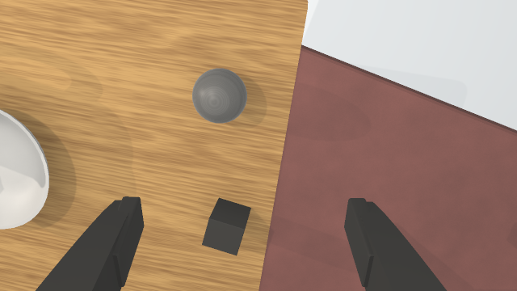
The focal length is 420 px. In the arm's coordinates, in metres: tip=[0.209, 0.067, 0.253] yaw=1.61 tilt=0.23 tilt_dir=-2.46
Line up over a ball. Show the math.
Ball: pixel (219, 95)
Where the gripper would land: (280, 99)
Error right in the picture ≈ -0.043 m
Error up in the picture ≈ 0.010 m
Picture right, in the arm's axes = (cos(yaw), sin(yaw)) = (cos(1.61), sin(1.61)) = (-0.039, 0.999)
Picture up, in the arm's axes = (-sin(yaw), cos(yaw)) = (-0.999, -0.039)
Move = error right · picture right + error up · picture up = -0.043 · (-0.039, 0.999) + 0.010 · (-0.999, -0.039) = (-0.008, -0.043) m
Target = tip + move = (0.209, 0.067) + (-0.008, -0.043) = (0.201, 0.024) m
Length of the move = √((-0.008)² + (-0.043)²) = 0.044 m
Lined up already (within 0.02 m)? 0.044 ≥ 0.02, so no
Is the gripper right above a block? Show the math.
Block: pixel (226, 226)
Where the gripper would land: (280, 99)
Error right in the picture ≈ -0.039 m
Error up in the picture ≈ -0.100 m
Picture right, in the arm's axes = (cos(yaw), sin(yaw)) = (cos(1.61), sin(1.61)) = (-0.039, 0.999)
Picture up, in the arm's axes = (-sin(yaw), cos(yaw)) = (-0.999, -0.039)
Move = error right · picture right + error up · picture up = -0.039 · (-0.039, 0.999) + (-0.100) · (-0.999, -0.039) = (0.101, -0.035) m
Target = tip + move = (0.209, 0.067) + (0.101, -0.035) = (0.310, 0.032) m
Length of the move = √(0.101² + (-0.035)²) = 0.107 m
Lined up (within 0.02 m)? 0.107 ≥ 0.02, so no
